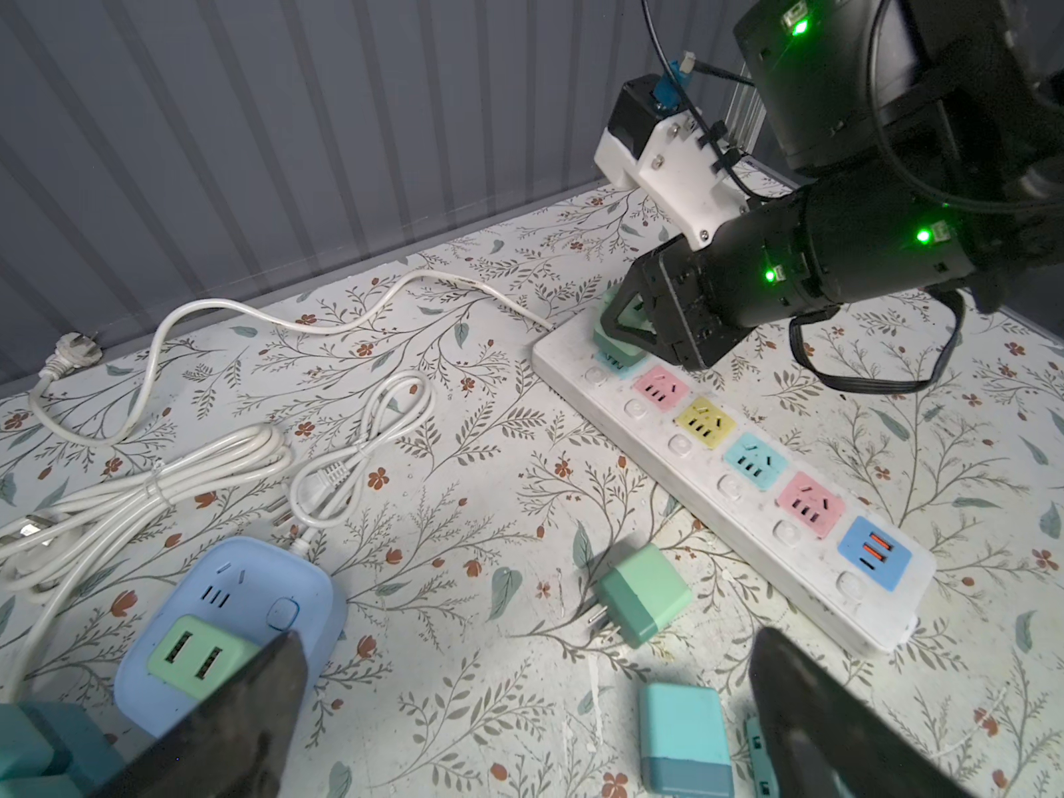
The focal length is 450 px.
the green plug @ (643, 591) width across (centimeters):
5.1
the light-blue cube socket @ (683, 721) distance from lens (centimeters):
23.6
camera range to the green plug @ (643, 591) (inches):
10.7
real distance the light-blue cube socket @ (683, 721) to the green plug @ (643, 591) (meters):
0.063
